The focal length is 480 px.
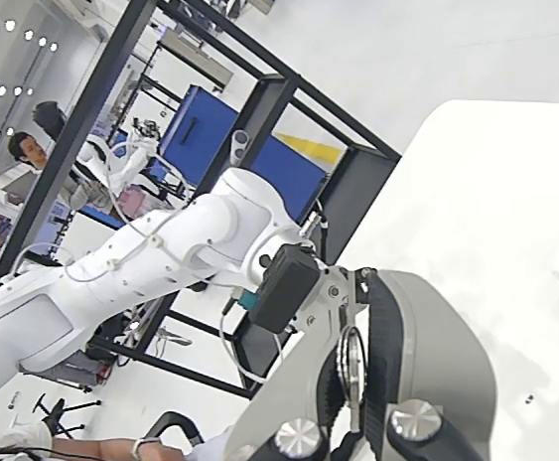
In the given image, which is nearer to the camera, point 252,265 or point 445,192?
point 252,265

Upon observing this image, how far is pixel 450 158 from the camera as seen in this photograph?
68.3cm

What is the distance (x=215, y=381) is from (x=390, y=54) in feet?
6.311

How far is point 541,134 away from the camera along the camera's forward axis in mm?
534

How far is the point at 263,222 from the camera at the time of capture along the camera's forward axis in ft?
1.670

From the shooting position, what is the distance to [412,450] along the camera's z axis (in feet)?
0.248

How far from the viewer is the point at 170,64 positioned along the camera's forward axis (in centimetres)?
461.8

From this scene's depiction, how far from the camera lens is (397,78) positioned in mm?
2300

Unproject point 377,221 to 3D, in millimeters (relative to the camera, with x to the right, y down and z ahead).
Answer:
(154, -18, 777)

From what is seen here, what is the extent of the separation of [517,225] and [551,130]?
0.400 ft

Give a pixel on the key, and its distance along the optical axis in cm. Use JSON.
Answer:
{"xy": [350, 360], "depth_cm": 10.9}

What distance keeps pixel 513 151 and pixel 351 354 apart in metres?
0.547

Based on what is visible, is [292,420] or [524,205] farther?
[524,205]

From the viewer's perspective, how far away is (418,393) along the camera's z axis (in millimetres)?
92

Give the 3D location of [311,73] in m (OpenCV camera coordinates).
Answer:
(0.213, -1.095, 3.517)

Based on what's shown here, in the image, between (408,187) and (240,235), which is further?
(408,187)

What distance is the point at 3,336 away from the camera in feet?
1.853

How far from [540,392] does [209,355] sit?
7.922ft
